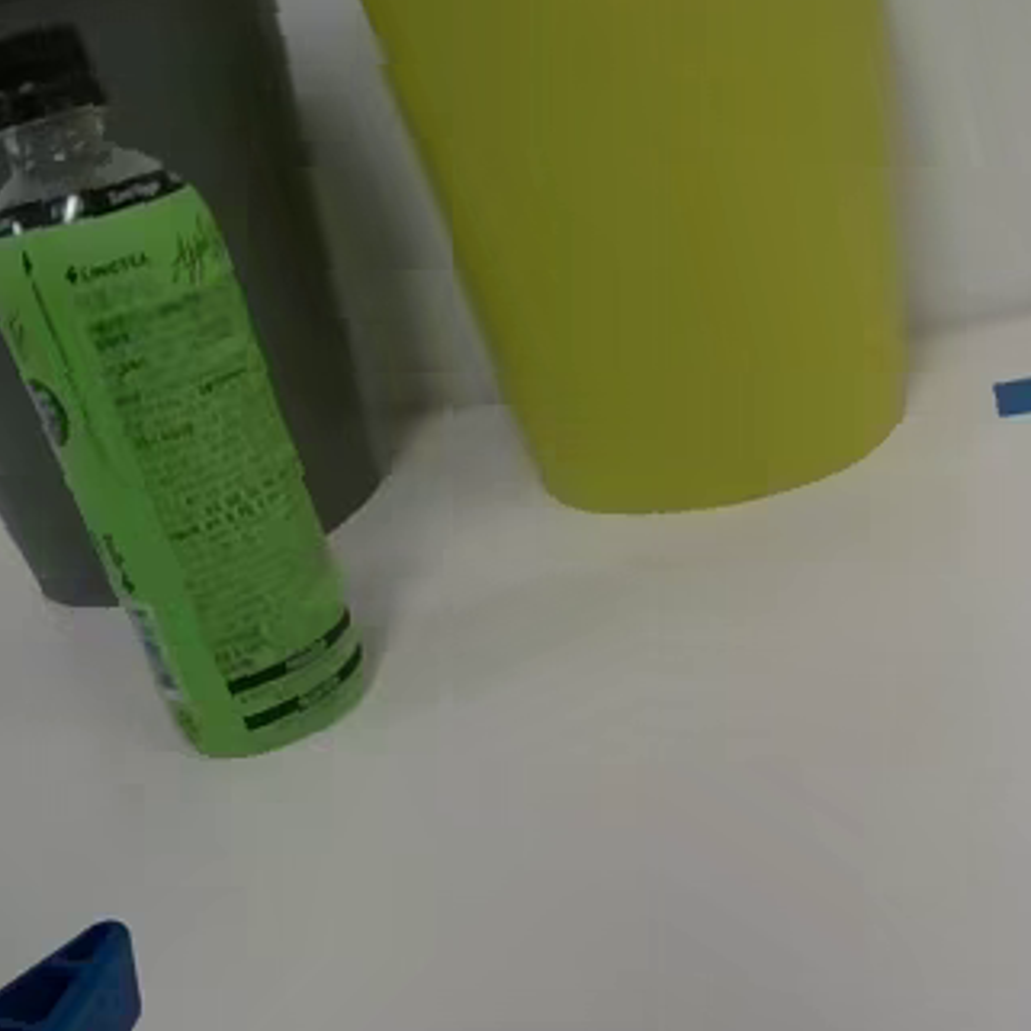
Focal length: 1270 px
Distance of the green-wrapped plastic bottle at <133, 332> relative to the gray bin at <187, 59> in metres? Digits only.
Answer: 0.168
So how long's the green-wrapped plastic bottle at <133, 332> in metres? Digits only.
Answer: 0.204
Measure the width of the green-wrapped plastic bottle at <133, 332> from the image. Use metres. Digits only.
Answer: 0.062
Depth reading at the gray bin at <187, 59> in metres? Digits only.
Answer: 0.443
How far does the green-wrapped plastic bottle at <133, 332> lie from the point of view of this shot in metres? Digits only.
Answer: 0.328
